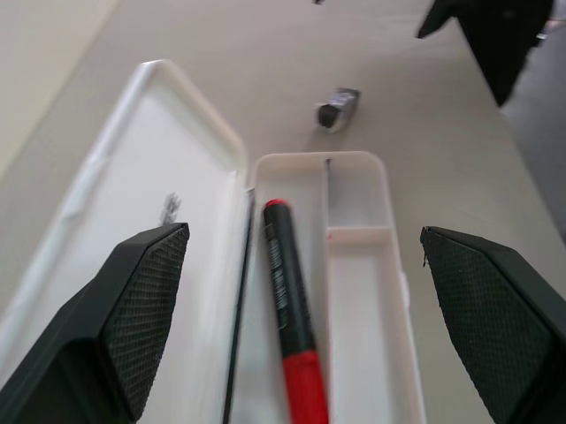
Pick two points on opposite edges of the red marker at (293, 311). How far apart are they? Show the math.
True size ≈ 1.6 cm
Endpoints: (277, 314), (308, 310)
Size in pixels = √((308 − 277)² + (314 − 310)²) = 31 px
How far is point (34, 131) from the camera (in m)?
0.306
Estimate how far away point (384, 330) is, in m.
0.175
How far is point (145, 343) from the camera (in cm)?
6.9
